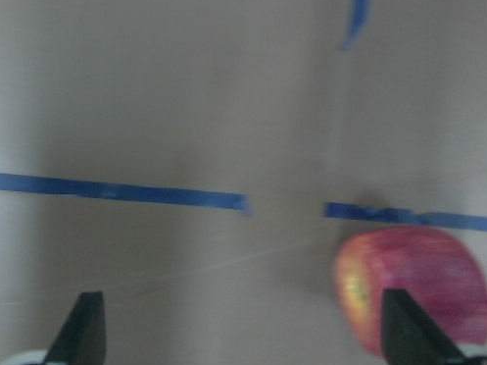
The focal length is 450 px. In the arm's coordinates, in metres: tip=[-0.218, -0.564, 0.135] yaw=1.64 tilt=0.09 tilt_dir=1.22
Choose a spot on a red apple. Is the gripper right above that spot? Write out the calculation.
Red apple: pixel (420, 260)
Going straight down, the gripper lands at: (207, 192)
Error right in the image ≈ 0.125 m
Error up in the image ≈ -0.037 m
Image right, in the arm's axes = (cos(yaw), sin(yaw)) = (cos(1.64), sin(1.64)) = (-0.069, 0.998)
Image up, in the arm's axes = (-sin(yaw), cos(yaw)) = (-0.998, -0.069)
Move = error right × image right + error up × image up = 0.125 × (-0.069, 0.998) + (-0.037) × (-0.998, -0.069) = (0.028, 0.127) m
Target = tip + move = (-0.218, -0.564) + (0.028, 0.127) = (-0.190, -0.437) m
Length of the move = √(0.028² + 0.127²) = 0.130 m
Lined up (within 0.02 m)? 0.130 ≥ 0.02, so no
